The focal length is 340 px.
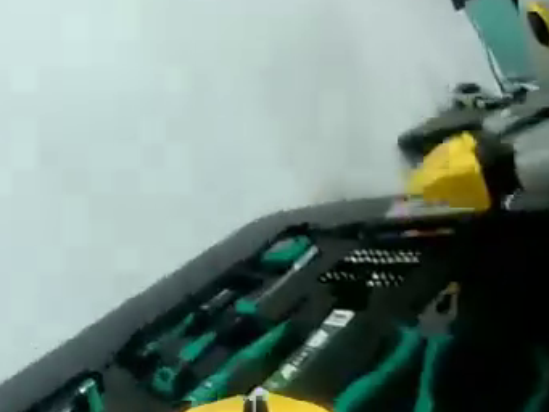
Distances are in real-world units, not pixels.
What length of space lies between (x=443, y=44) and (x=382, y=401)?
1912 millimetres

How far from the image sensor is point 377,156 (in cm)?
106.1

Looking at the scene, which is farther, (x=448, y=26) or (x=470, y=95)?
(x=448, y=26)

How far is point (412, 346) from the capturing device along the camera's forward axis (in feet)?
0.542

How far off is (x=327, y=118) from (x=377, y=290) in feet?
2.441

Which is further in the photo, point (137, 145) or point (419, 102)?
point (419, 102)

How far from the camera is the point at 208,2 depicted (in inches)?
27.46

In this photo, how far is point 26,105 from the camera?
17.71 inches

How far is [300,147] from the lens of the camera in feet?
2.767

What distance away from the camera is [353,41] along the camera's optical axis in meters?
1.023

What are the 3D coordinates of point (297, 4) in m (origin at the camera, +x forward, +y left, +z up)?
(0.876, -0.075, 0.596)

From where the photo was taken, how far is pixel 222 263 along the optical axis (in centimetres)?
49.0

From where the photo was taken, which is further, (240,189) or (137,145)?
(240,189)

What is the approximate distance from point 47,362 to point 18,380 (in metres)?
0.058

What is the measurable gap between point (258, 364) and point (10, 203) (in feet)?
1.579

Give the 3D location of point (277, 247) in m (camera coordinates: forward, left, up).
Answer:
(0.401, -0.004, -0.048)

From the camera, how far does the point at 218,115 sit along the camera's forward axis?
0.699m

